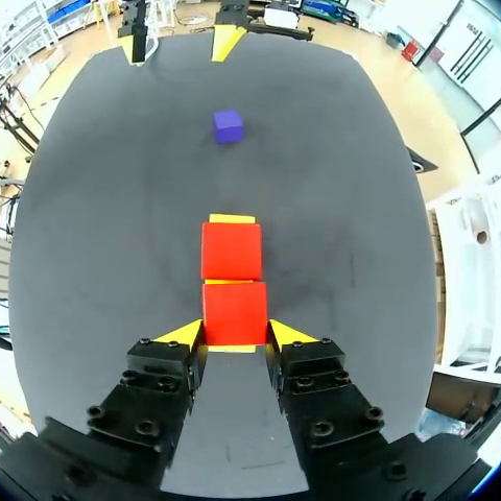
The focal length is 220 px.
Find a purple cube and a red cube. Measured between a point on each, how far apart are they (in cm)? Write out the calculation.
Purple cube: pixel (229, 125), depth ≈ 23.3 cm
Red cube: pixel (233, 307), depth ≈ 10.5 cm
Difference in the image plane ≈ 17.0 cm
Depth difference = 23.3 - 10.5 = 12.8 cm
Straight-line distance = √(difference in the image plane² + depth difference²) = √(17.0² + 12.8²) = 21.3 cm
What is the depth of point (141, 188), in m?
0.24
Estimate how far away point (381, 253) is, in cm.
24.9
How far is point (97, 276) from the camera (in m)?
0.21
